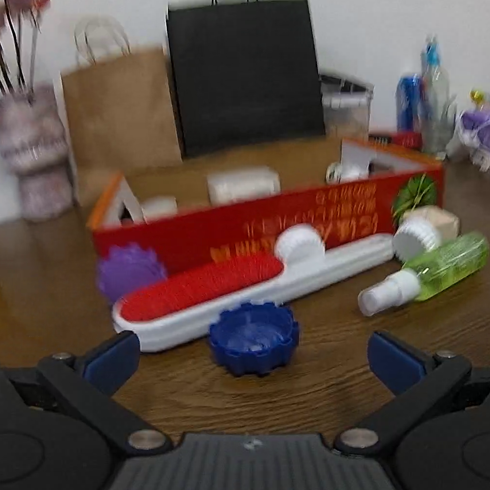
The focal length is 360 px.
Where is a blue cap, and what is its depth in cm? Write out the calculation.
Position in the image: (252, 339)
Endpoints: (209, 339), (298, 339)
Span in the image = 298 − 209 = 89 px
Real span ≈ 5.2 cm
Distance = focal length × real span / span in the image = 360 × 5.2 / 89 = 21.0 cm
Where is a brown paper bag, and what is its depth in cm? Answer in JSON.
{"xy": [117, 98], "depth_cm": 58.5}
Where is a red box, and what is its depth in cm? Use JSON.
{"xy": [347, 212], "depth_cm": 30.8}
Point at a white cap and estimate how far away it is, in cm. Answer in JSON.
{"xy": [401, 287], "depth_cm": 22.8}
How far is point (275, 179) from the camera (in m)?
0.460
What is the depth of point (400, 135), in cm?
68.6
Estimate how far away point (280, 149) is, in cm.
50.6
